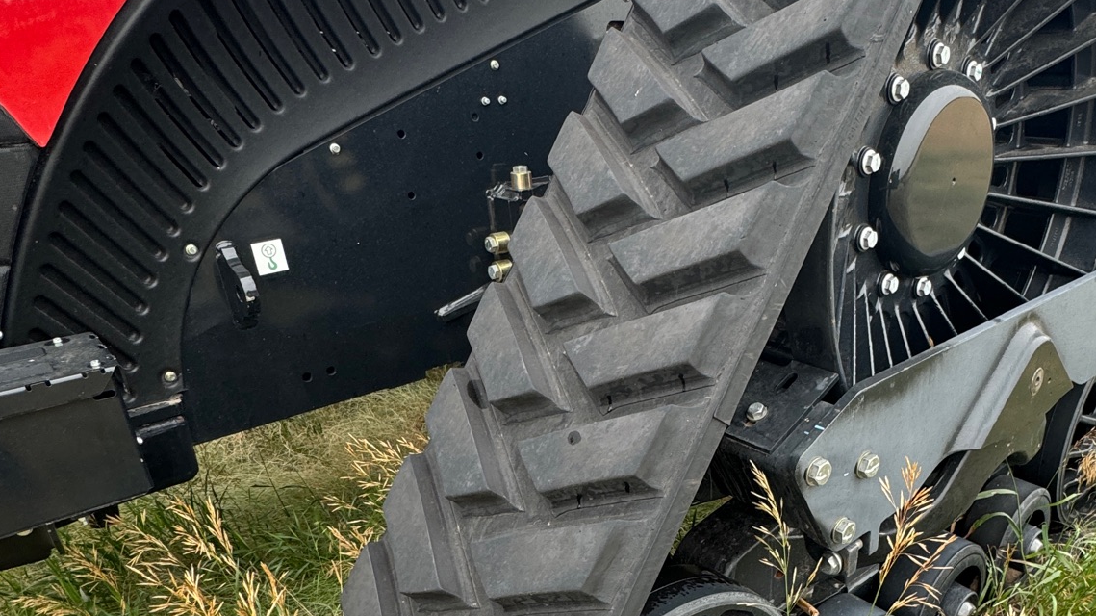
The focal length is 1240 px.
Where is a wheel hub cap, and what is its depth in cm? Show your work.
Position in the image: (941, 172)
Edge pixels: (925, 264), (956, 80)
Span in pixels = √((956 - 925)² + (264 - 80)²) = 187 px
Real span ≈ 28.6 cm
Depth = focal length × real span / span in pixels = 1240 × 28.6 / 187 = 189.6 cm
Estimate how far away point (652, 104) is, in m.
1.658
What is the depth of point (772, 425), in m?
1.809
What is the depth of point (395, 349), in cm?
234.2
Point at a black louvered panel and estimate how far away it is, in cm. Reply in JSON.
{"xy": [324, 27], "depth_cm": 202.9}
